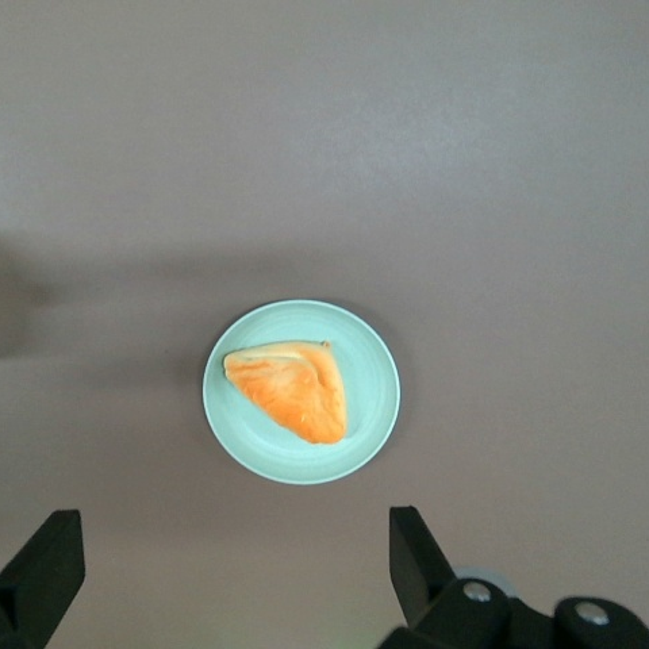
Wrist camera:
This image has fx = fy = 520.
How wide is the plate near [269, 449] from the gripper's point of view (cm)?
20.1 centimeters wide.
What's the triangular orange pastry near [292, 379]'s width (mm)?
About 101 millimeters, judging by the image.
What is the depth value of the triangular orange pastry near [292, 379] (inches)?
About 19.8 inches from the camera.
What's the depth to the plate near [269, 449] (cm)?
Roughly 55.8 centimeters.
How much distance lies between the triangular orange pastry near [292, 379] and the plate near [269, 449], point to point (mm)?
My estimate is 101 millimeters.
